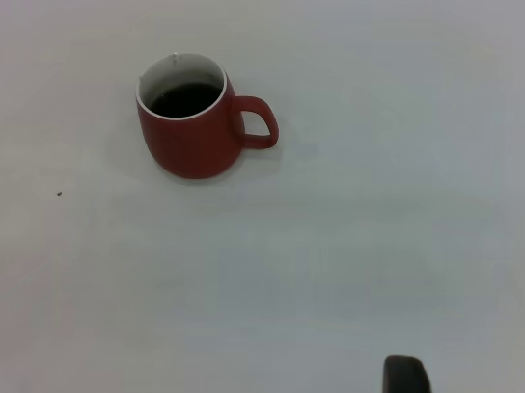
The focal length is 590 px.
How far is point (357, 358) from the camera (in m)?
0.49
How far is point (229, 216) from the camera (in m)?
0.56
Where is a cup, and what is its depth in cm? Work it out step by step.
Pixel: (198, 144)
Edges: (171, 55), (229, 167)
Size in the image = √((229 − 171)² + (167 − 55)²) = 126 px
Actual size ≈ 11.5 cm
Depth = focal length × actual size ÷ size in the image = 590 × 11.5 ÷ 126 = 53.8 cm
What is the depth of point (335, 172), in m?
0.58
